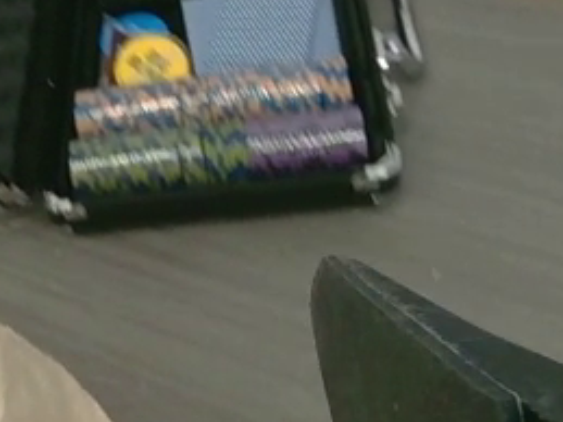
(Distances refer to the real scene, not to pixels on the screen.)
**Measure the straight-line distance from the point at <209, 249> to the point at <420, 275>.**
4.6 inches.

**Need depth of the point at <209, 249> from the camera.**
22.3 inches.

**Estimate depth: the point at <70, 209>.**
21.7 inches.

**How much distance separates the camera from the point at <35, 153>?**
22.1 inches.

**Do you think the point at <377, 346> or the point at <420, 275> is closer to the camera?**
The point at <377, 346>.

**How far from the camera would you say the point at <218, 122> is?**
22.4 inches.

